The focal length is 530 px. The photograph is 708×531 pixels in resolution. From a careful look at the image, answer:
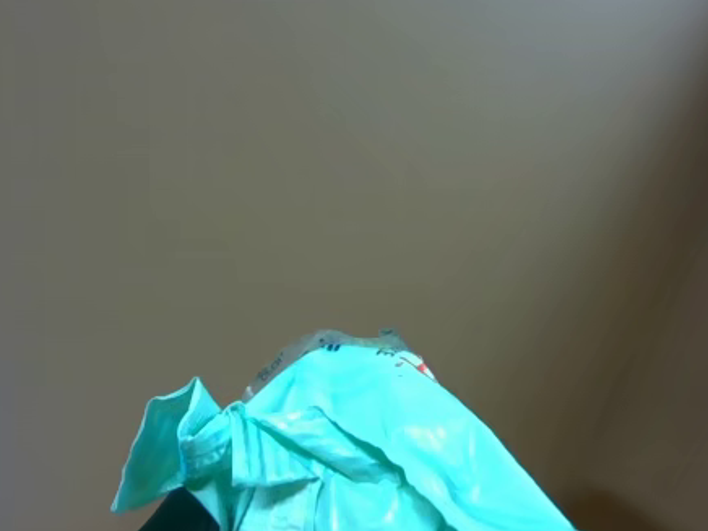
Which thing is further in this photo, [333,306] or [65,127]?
[333,306]

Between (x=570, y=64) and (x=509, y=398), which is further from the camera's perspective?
(x=509, y=398)

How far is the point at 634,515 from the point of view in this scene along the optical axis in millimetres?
678

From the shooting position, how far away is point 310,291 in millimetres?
287

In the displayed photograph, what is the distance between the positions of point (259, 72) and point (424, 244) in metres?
0.151

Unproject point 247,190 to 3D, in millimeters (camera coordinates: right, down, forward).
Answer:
(-50, -35, 242)

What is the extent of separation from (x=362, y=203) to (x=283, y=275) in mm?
59

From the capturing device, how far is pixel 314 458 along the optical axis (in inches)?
2.98

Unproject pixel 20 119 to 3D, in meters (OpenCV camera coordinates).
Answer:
(-0.128, -0.056, 0.192)

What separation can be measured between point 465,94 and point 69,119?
21.0 cm

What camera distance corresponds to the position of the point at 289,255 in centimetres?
27.0

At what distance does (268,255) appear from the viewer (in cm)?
26.3

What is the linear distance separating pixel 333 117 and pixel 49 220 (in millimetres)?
136

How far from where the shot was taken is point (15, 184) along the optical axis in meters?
0.199

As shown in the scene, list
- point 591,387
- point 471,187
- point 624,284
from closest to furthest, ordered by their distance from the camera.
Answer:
point 471,187 → point 624,284 → point 591,387

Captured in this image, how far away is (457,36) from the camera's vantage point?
0.288m

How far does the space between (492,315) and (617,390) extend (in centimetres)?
28.7

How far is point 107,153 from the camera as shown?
8.11 inches

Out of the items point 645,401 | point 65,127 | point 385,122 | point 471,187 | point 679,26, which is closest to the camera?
point 65,127

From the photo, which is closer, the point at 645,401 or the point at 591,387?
the point at 591,387

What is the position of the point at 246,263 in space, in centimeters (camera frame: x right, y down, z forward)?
(-5.3, -0.1, 25.6)

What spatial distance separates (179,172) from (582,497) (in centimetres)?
64.3

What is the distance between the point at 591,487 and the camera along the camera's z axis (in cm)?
66.9
